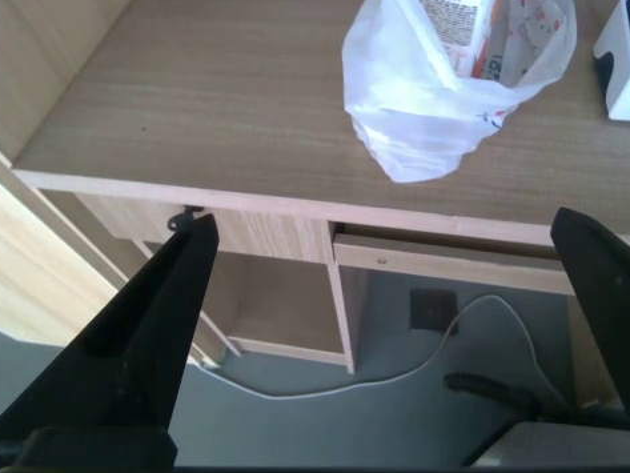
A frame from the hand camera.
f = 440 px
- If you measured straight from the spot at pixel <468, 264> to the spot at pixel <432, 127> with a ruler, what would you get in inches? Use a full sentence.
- As the crow flies, the spot at pixel <468, 264> to the spot at pixel <432, 127> is 7.5 inches.
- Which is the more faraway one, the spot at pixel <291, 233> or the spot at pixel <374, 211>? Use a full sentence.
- Between the spot at pixel <291, 233> and the spot at pixel <374, 211>, the more distant from the lens is the spot at pixel <291, 233>.
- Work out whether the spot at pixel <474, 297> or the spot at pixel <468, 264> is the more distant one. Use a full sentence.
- In this photo, of the spot at pixel <474, 297> and the spot at pixel <468, 264>, the more distant one is the spot at pixel <474, 297>.
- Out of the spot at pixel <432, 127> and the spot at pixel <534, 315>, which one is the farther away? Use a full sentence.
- Between the spot at pixel <432, 127> and the spot at pixel <534, 315>, the greater distance from the camera belongs to the spot at pixel <534, 315>.
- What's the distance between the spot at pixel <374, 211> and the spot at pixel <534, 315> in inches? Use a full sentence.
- Measured in 3D, the distance from the spot at pixel <374, 211> to the spot at pixel <534, 315> is 33.1 inches.
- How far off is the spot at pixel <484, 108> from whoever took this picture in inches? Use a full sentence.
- Relative to the camera, the spot at pixel <484, 108> sits at a depth of 13.5 inches.
